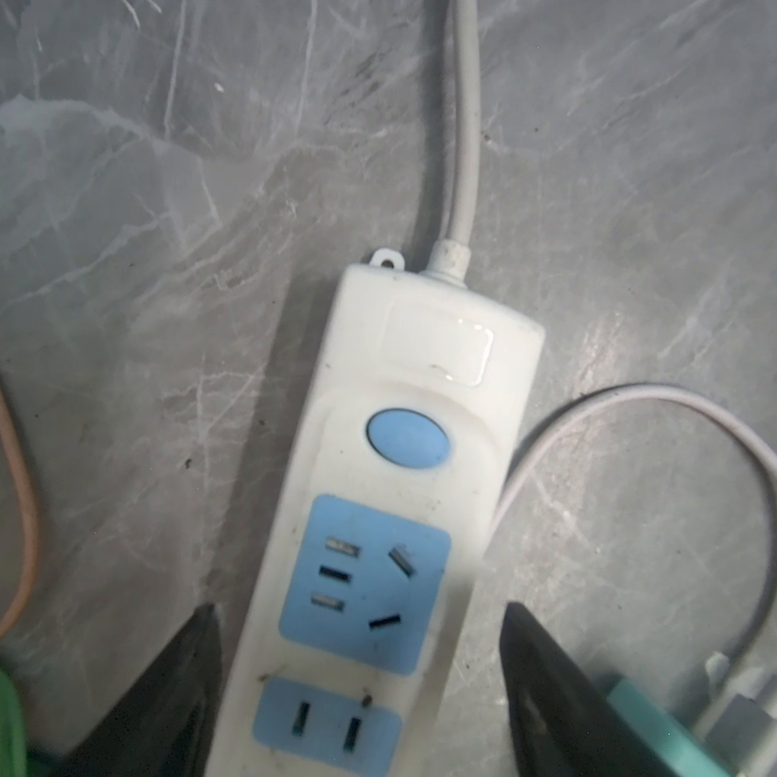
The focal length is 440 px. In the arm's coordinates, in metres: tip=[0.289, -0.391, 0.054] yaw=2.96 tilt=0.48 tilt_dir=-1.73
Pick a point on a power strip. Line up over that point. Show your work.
Power strip: at (415, 416)
Spot straight below the gripper: (366, 609)
Gap right in the image ≈ 0.011 m
Gap up in the image ≈ 0.043 m
Image right, in the arm's axes = (cos(yaw), sin(yaw)) = (cos(2.96), sin(2.96)) = (-0.984, 0.181)
Image up, in the arm's axes = (-sin(yaw), cos(yaw)) = (-0.181, -0.984)
Move = gap right · image right + gap up · image up = 0.011 · (-0.984, 0.181) + 0.043 · (-0.181, -0.984) = (-0.019, -0.040) m
Goal = tip + move = (0.289, -0.391) + (-0.019, -0.040) = (0.270, -0.431) m
Distance to move = √((-0.019)² + (-0.040)²) = 0.044 m
Lined up before moving (within 0.02 m)? 0.044 ≥ 0.02, so no
